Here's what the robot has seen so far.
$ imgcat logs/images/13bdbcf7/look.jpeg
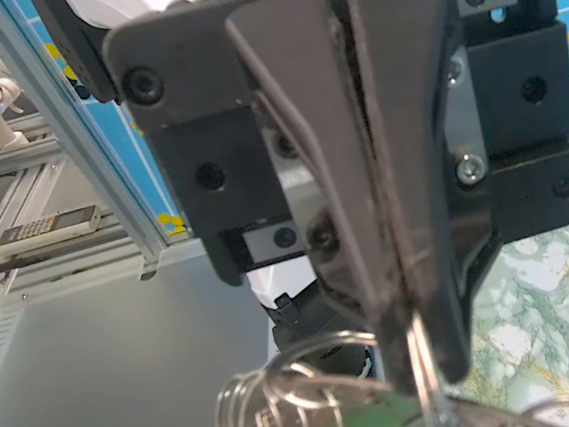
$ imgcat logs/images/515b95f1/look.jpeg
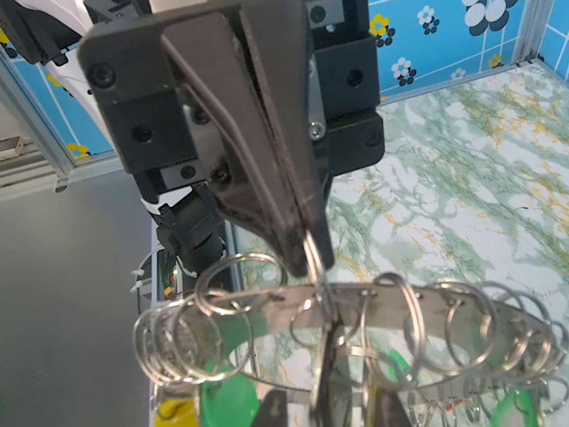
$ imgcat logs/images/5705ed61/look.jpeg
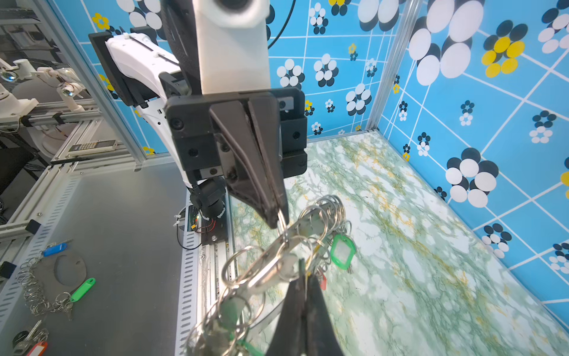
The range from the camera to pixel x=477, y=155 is 610 mm.
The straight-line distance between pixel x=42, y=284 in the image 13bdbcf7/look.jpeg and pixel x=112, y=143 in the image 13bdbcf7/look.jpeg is 247 mm.
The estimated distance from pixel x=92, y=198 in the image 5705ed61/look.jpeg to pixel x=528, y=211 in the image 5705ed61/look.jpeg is 1248 mm.
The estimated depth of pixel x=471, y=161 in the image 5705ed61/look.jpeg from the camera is 629 mm.
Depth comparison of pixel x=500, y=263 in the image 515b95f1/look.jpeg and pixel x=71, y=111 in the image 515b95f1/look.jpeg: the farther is pixel x=71, y=111 in the image 515b95f1/look.jpeg.
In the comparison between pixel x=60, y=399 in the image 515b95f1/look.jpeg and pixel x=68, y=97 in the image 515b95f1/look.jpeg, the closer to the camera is pixel x=60, y=399 in the image 515b95f1/look.jpeg.
